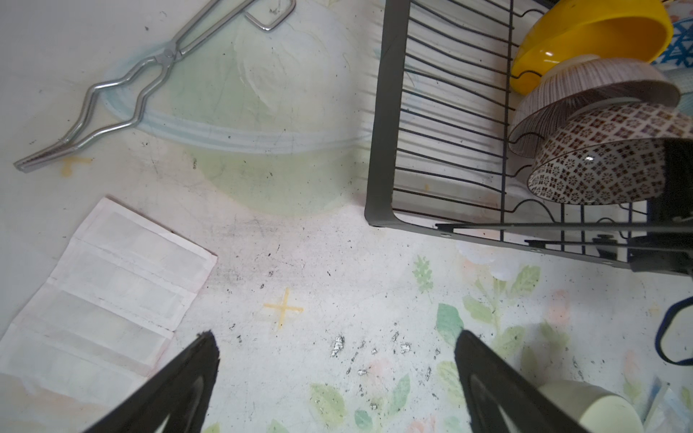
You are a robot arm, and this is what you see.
If this photo were mirrored side-to-side, on which side of centre would the patterned bowl seen at x=600, y=160 be: left or right?
left
If the image were rotated 180 degrees, which side would the yellow bowl seen at x=571, y=33 be on, right or left?
left
